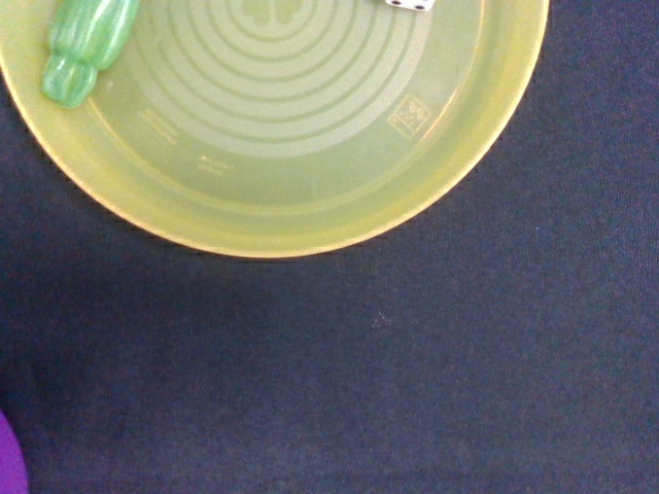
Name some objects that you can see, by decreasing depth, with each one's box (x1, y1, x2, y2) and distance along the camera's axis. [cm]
- yellow plastic plate: [0, 0, 549, 257]; 22.5 cm
- purple round object: [0, 413, 28, 494]; 21.1 cm
- green candy: [41, 0, 139, 108]; 20.6 cm

